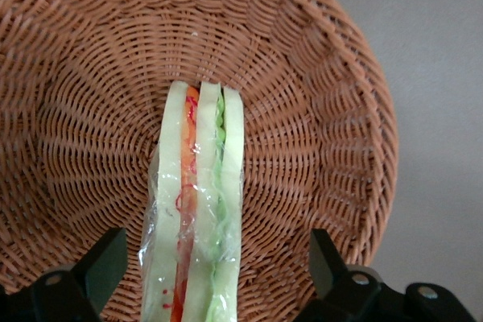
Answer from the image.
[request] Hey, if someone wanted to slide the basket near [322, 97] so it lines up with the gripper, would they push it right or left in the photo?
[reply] left
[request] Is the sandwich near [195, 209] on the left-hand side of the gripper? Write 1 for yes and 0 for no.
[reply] 1
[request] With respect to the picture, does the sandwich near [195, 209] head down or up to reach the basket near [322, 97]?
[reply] up
